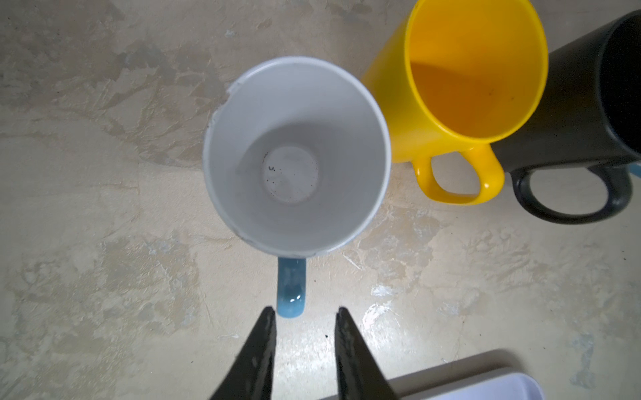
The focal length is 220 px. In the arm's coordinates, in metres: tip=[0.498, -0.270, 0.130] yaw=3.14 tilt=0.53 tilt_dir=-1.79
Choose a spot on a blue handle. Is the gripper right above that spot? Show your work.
Blue handle: at (292, 267)
Spot straight below the gripper: (305, 302)
Gap right in the image ≈ -0.006 m
Gap up in the image ≈ 0.017 m
Image right, in the arm's axes = (cos(yaw), sin(yaw)) = (cos(3.14), sin(3.14)) = (-1.000, 0.002)
Image up, in the arm's axes = (-sin(yaw), cos(yaw)) = (-0.002, -1.000)
Move = gap right · image right + gap up · image up = -0.006 · (-1.000, 0.002) + 0.017 · (-0.002, -1.000) = (0.006, -0.017) m
Goal = tip + move = (0.498, -0.270) + (0.006, -0.017) = (0.504, -0.287) m
Distance to move = √(0.006² + (-0.017)²) = 0.018 m
Lined up (within 0.02 m)? 0.018 < 0.02, so yes
